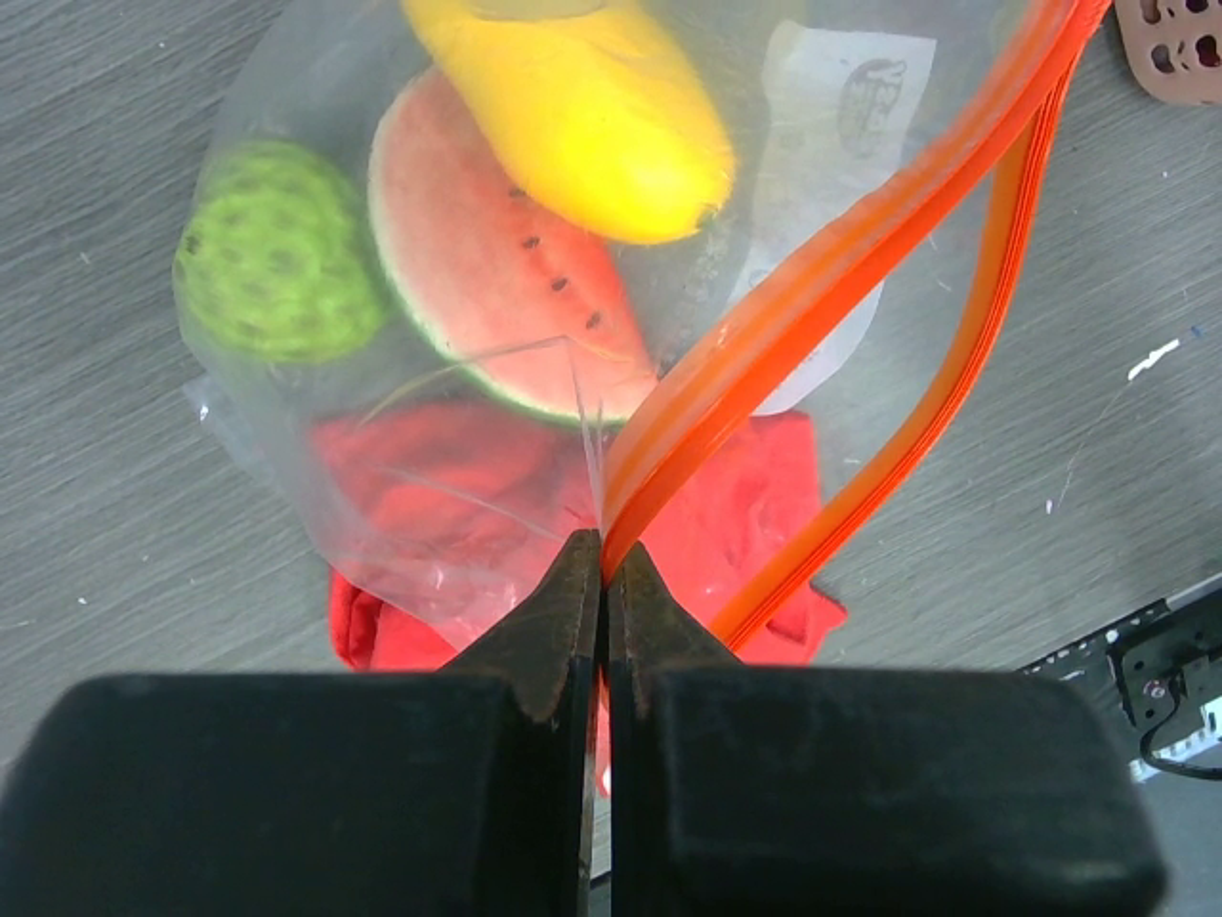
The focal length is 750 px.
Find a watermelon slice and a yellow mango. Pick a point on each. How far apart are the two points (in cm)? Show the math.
Watermelon slice: at (516, 295), depth ≈ 25.7 cm
Yellow mango: at (596, 113), depth ≈ 22.3 cm
Offset across the image ≈ 5.5 cm
Depth offset = 25.7 − 22.3 = 3.4 cm
Straight-line distance = √(offset across the image² + depth offset²) = √(5.5² + 3.4²) = 6.5 cm
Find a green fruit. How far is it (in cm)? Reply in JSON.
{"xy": [273, 276], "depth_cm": 25.0}
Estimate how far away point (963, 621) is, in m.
0.425
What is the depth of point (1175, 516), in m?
0.426
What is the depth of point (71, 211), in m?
0.291
